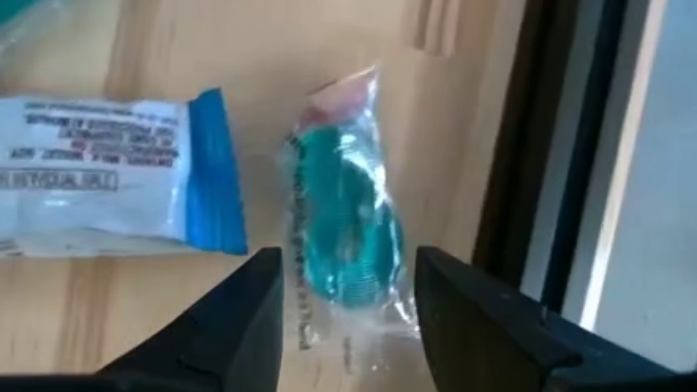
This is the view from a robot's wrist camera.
[request] If the image were flipped left-to-right, on which side of the blue-and-white bar near 0,173 would the teal candy near 343,218 be, left or right?
[A] right [B] left
[reply] [B] left
[request] Placing a thin print of this photo face down on a lightbox and looking down through the paper, which side would the dark frame rail near 583,133 appear on: right or left?
[A] left [B] right
[reply] [A] left
[request] Which of the image's two halves, left or right, should you print if you want the blue-and-white bar near 0,173 in the print?
[A] right [B] left
[reply] [B] left
[request] In image pixels, stepping by dx = x of the dark frame rail near 583,133 minus x of the teal candy near 343,218 moves you which way, right or left?
[A] right [B] left
[reply] [A] right
